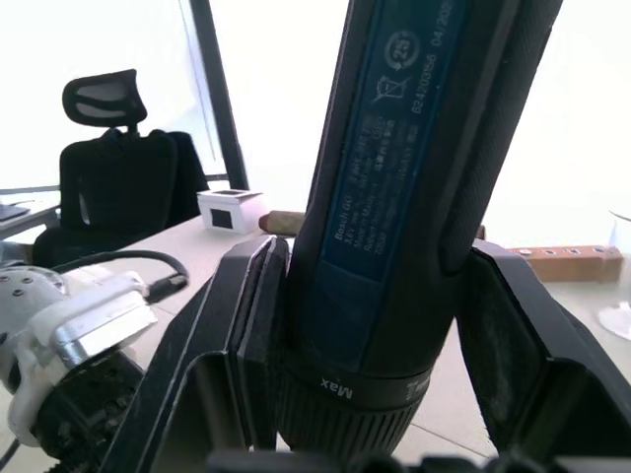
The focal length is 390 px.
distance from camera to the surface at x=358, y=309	7 centimeters
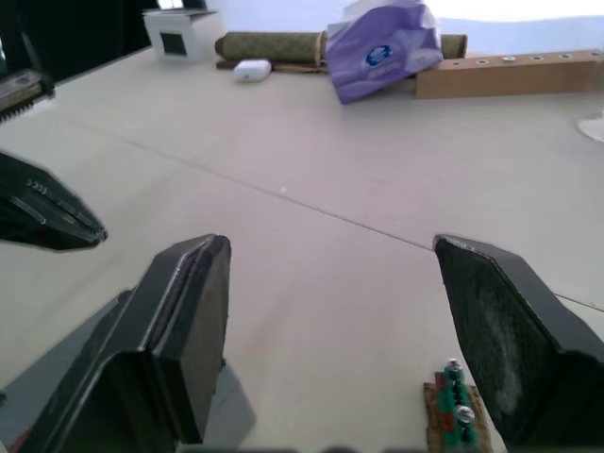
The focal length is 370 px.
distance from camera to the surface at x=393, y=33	42 centimeters
